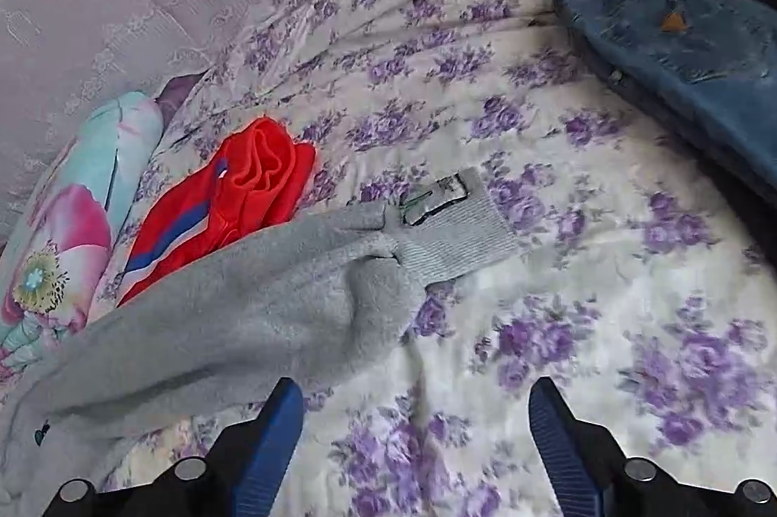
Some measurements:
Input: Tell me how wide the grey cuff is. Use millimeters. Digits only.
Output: 62
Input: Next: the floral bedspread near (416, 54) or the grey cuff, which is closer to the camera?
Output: grey cuff
